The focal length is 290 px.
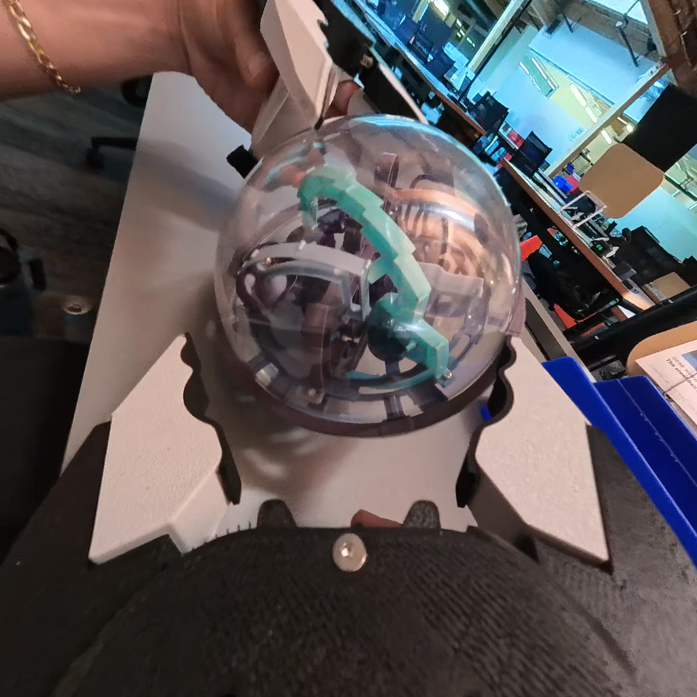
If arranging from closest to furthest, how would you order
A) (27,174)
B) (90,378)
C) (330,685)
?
(330,685) < (90,378) < (27,174)

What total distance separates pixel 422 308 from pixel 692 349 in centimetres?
45.9

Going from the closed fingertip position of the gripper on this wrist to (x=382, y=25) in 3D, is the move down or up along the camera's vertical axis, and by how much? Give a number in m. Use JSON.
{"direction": "up", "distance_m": 3.976}

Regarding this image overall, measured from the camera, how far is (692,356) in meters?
0.345

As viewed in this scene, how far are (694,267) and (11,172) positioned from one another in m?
4.478

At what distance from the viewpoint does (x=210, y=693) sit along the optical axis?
0.120ft

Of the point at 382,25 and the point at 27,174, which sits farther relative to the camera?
the point at 382,25

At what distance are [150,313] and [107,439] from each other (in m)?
0.126

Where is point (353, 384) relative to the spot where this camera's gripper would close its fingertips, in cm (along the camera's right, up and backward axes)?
(0.2, -2.8, 4.1)

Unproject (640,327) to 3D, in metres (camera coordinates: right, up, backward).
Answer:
(0.681, 0.050, -0.682)

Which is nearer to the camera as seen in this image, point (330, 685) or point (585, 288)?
point (330, 685)

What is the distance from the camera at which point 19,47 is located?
0.179 m

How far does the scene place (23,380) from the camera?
0.591ft

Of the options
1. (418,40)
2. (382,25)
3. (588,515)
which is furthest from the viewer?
(418,40)

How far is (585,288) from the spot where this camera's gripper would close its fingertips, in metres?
1.887

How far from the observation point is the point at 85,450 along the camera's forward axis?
7.1 cm

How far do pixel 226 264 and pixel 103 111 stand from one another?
190.1cm

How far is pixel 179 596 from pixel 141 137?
34.2 centimetres

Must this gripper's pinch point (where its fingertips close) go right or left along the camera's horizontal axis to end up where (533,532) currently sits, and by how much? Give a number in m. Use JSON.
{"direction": "right", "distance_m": 0.036}

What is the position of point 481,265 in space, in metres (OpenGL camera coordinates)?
(0.049, 0.030, -0.107)

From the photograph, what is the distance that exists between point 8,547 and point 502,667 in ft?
0.744

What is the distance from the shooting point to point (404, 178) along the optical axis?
10.5 centimetres

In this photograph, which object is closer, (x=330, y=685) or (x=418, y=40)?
(x=330, y=685)

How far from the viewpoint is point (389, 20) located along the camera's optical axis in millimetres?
4481

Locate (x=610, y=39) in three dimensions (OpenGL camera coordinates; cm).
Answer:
(428.8, 506.1, -479.4)

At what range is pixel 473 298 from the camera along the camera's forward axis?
0.348 feet

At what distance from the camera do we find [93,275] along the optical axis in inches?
35.59
